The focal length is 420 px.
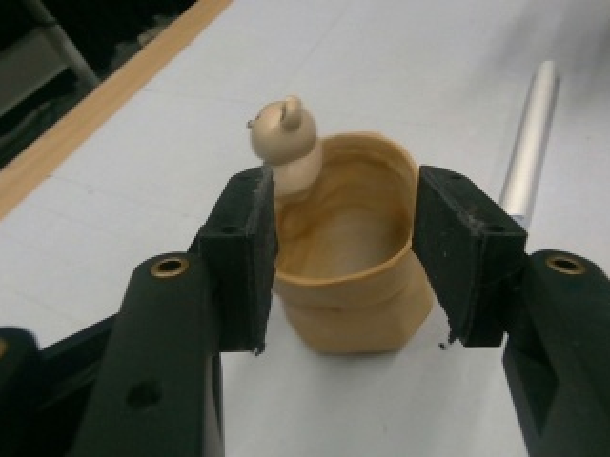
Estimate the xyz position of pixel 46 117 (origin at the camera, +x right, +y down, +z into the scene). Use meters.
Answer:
(-1.007, -0.436, 1.654)

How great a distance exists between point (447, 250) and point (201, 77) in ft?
1.209

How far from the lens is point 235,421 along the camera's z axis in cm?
19.5

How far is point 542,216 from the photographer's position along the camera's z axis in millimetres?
221

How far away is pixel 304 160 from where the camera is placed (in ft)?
0.552

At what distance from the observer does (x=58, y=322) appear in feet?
0.842

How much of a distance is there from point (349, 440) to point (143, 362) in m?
0.146

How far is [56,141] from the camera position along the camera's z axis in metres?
0.426

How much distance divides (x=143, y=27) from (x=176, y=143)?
6.498ft

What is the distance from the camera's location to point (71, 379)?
0.070 meters

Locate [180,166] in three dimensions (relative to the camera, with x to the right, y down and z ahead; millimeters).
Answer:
(-96, -48, 324)

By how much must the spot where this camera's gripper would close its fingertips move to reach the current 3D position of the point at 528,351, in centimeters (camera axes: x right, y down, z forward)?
(3.1, 2.7, -3.3)

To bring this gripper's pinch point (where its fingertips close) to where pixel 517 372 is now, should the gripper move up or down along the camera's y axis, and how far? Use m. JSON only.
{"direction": "down", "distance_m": 0.031}

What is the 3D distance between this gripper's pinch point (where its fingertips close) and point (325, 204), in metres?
0.087

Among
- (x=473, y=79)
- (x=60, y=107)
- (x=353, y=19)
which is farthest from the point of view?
(x=60, y=107)

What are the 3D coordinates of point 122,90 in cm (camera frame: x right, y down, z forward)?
(-19.2, -14.6, 44.5)

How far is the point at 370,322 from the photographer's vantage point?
6.54 inches

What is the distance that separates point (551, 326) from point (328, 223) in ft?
0.456

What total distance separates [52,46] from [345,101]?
1.727 metres

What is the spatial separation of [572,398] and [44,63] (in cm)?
195.8

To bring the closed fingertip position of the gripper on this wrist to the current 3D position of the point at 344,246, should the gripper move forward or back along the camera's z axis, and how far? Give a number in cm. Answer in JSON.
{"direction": "forward", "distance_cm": 9.5}

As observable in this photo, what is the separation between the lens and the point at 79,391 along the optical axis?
0.225 feet

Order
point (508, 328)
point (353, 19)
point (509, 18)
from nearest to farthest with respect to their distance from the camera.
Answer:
point (508, 328), point (509, 18), point (353, 19)

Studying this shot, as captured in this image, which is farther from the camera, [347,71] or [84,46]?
[84,46]

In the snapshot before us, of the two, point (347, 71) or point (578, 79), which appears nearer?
point (578, 79)

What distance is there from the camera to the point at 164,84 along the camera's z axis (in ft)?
1.341

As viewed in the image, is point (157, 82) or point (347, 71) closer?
point (347, 71)
